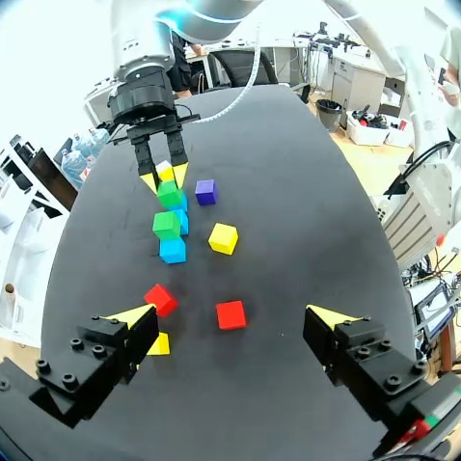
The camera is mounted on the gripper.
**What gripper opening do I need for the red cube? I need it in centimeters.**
3.2

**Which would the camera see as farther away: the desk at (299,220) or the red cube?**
desk

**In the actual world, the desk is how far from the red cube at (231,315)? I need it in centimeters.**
18.1

